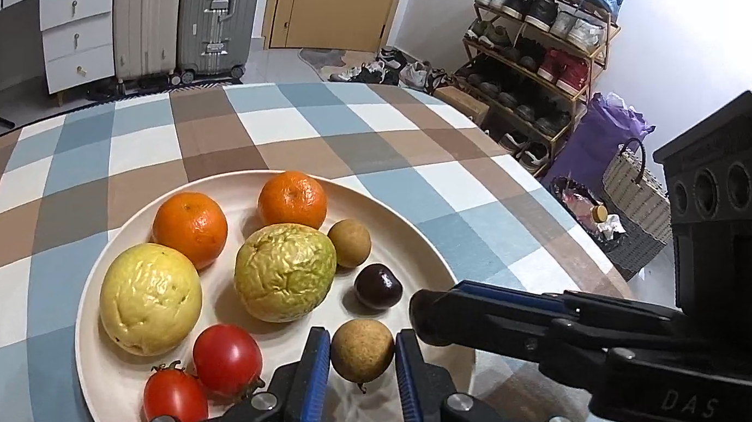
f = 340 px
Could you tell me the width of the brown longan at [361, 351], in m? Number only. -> 0.025
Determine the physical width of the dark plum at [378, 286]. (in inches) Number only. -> 1.0
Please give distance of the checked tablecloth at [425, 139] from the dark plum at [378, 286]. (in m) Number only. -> 0.240
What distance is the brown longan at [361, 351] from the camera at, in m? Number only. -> 0.116
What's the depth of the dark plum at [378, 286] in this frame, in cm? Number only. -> 17.5
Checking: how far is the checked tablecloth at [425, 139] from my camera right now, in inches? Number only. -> 14.1
